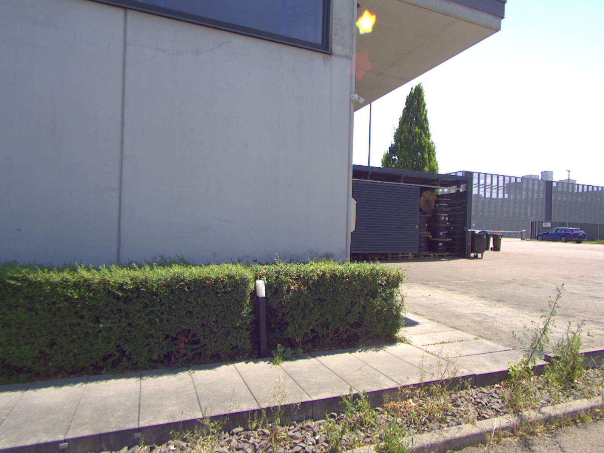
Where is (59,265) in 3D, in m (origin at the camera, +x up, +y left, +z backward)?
(-0.39, 2.51, -3.76)

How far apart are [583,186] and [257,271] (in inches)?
3049

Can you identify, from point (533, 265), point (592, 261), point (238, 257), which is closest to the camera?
point (238, 257)

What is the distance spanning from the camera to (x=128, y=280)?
126 inches

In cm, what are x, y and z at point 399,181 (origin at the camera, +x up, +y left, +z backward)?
(178, -406, -1558)

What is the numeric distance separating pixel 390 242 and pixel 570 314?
31.0 feet

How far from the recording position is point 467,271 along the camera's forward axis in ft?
36.5

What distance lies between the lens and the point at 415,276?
10076mm

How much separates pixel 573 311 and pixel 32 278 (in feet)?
24.1

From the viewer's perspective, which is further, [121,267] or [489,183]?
[489,183]

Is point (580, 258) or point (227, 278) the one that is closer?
point (227, 278)

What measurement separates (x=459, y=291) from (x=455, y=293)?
430mm

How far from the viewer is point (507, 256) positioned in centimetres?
1664

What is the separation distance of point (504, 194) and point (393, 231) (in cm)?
4931

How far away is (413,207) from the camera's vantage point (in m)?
15.9

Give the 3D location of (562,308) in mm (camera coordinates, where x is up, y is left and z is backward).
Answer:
(-1327, -4389, -6385)

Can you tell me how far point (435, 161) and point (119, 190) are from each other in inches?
842

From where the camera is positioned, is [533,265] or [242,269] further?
[533,265]

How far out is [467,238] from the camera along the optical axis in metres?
17.1

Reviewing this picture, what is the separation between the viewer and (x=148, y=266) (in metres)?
3.64

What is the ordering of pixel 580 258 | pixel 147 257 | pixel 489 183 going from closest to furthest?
pixel 147 257, pixel 580 258, pixel 489 183

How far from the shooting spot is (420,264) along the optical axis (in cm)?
1350

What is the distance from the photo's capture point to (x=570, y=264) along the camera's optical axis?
14191mm
